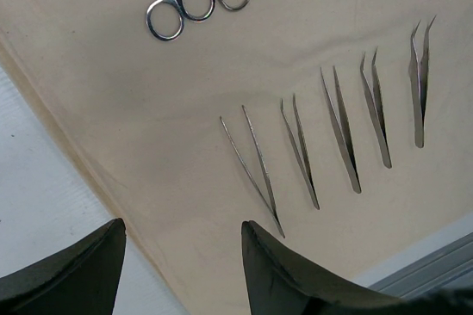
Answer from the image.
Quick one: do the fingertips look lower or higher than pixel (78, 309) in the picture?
The fingertips are higher in the picture.
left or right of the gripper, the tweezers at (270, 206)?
To grasp the tweezers at (270, 206), the jaws have to slide right.
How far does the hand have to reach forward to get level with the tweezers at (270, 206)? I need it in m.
For the fingertips to be even with the tweezers at (270, 206), the arm must advance 0.112 m.
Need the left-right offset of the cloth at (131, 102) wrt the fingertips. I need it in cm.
The lateral offset of the cloth at (131, 102) from the gripper fingertips is 4.7 cm to the left.
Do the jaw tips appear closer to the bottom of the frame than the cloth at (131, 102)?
Yes.
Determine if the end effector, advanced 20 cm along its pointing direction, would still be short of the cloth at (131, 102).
No
